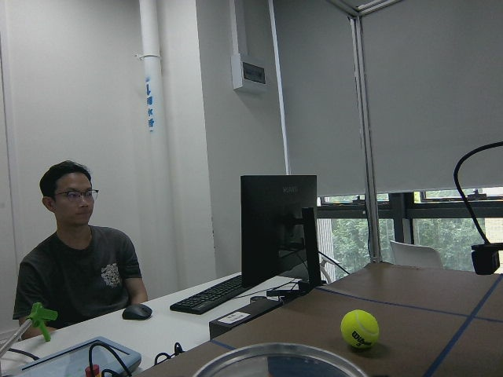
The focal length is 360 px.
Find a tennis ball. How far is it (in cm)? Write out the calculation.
Pixel: (360, 330)
Edge pixels: (340, 329), (379, 329)
Apparent size = 379 - 340 = 39 px
True size ~ 6.8 cm
Distance from the camera = focal length * true size / apparent size = 360 * 6.8 / 39 = 62.8 cm
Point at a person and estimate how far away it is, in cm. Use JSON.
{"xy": [75, 267], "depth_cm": 145.3}
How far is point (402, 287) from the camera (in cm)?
101.2
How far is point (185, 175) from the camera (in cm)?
259.9
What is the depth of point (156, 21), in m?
2.649
